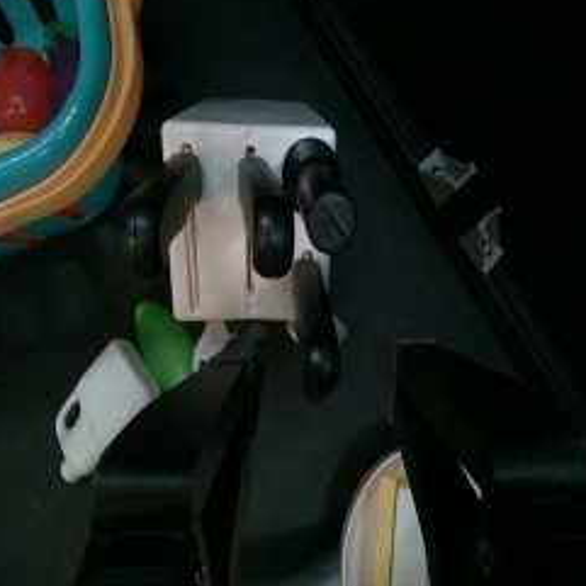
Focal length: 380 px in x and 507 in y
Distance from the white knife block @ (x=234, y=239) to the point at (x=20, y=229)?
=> 0.135 meters
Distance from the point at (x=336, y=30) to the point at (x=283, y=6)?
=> 0.052 meters
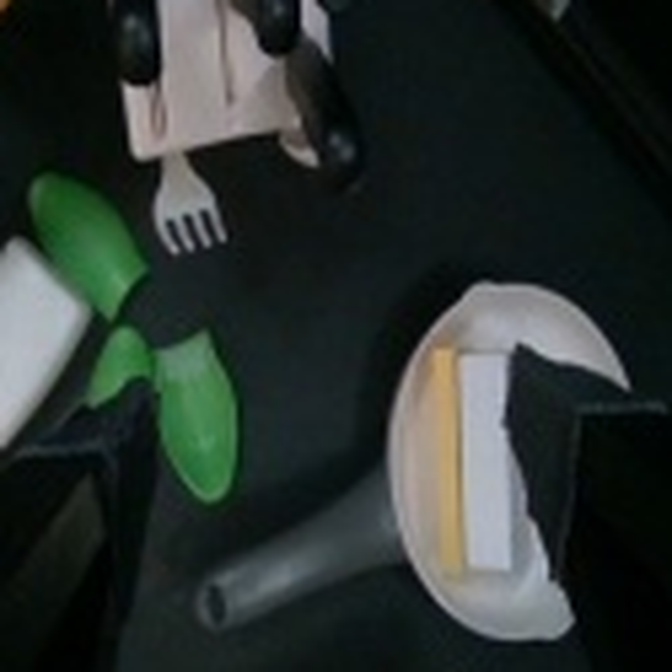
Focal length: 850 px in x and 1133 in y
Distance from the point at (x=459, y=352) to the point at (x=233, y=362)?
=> 0.101 meters
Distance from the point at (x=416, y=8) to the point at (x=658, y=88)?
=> 0.117 meters
